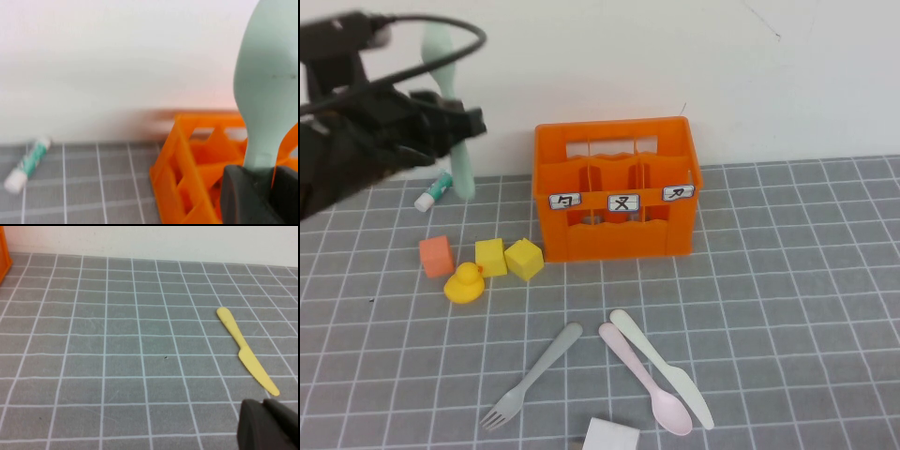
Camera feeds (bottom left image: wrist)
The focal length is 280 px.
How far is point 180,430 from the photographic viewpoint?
12.37 inches

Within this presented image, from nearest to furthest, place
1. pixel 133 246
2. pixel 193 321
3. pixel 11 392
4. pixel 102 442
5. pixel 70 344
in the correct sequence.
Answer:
pixel 102 442 → pixel 11 392 → pixel 70 344 → pixel 193 321 → pixel 133 246

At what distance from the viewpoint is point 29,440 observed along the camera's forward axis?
285mm

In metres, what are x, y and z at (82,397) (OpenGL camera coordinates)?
(-0.076, -0.063, -0.330)

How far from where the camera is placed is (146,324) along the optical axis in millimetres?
447

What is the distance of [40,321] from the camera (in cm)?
42.3

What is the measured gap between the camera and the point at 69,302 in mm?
467

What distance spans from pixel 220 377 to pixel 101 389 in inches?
6.25

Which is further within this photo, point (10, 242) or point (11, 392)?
point (10, 242)

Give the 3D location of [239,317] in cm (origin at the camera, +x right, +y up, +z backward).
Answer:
(15.9, 4.7, -49.5)

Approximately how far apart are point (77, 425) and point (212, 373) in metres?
0.189

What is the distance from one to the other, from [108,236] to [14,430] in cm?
42.4

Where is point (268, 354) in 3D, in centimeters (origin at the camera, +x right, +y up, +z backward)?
(18.3, -1.5, -43.0)

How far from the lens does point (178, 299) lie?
1.688 feet

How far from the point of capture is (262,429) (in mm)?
90

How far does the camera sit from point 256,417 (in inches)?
3.84

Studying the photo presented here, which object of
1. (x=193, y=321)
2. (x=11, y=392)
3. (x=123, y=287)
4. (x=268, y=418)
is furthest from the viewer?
(x=123, y=287)

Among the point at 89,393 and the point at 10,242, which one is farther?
the point at 10,242

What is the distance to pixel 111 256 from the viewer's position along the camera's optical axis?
0.606m

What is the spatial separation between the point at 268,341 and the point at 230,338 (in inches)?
2.46

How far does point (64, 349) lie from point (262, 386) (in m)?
0.272

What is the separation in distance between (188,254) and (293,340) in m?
0.290

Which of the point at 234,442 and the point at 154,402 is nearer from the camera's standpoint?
the point at 234,442
